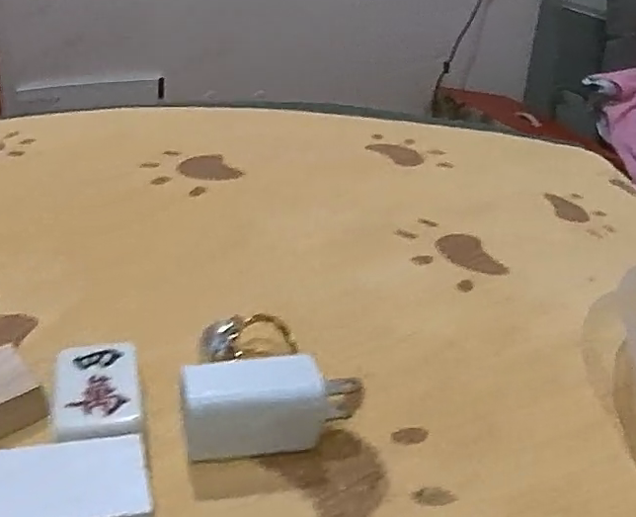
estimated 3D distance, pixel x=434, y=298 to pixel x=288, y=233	8.3 centimetres
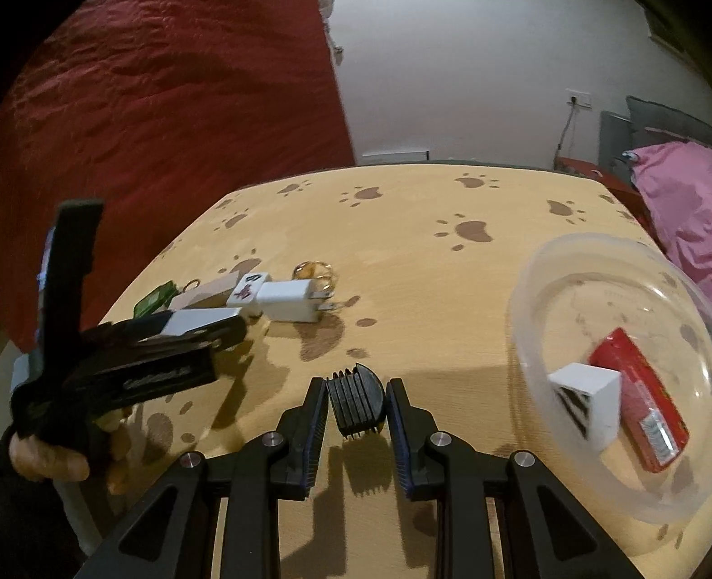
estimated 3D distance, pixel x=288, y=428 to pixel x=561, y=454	13.7 centimetres
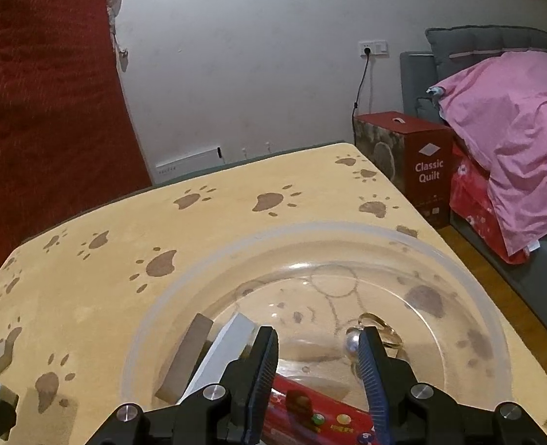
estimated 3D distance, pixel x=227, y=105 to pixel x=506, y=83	137.2 centimetres
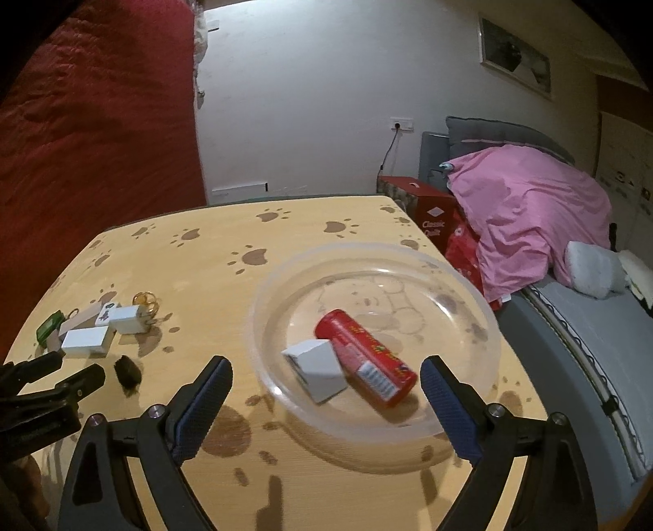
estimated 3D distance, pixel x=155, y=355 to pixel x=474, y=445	26.3 centimetres
